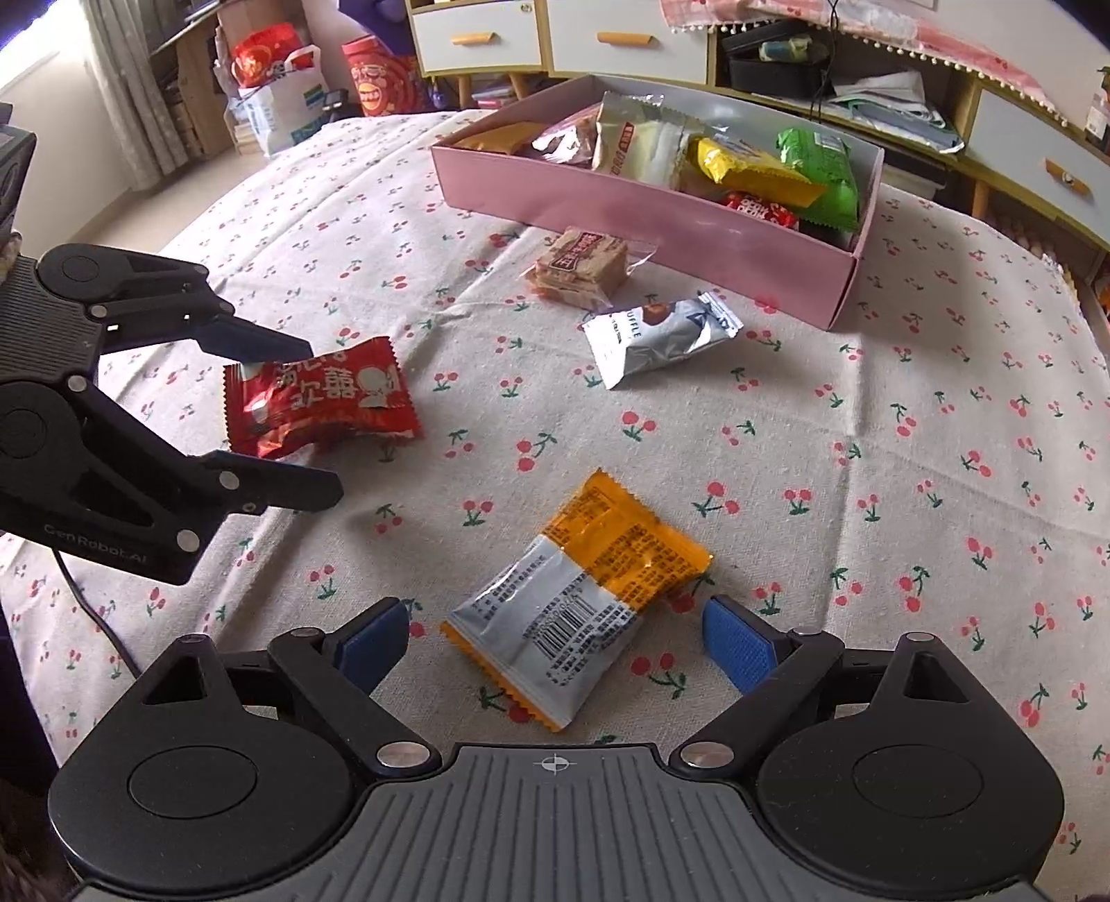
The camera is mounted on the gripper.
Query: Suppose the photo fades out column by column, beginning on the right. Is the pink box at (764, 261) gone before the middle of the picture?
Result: yes
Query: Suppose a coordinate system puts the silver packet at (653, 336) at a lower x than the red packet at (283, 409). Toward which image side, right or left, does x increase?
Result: left
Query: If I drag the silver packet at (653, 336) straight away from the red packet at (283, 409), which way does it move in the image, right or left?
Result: right
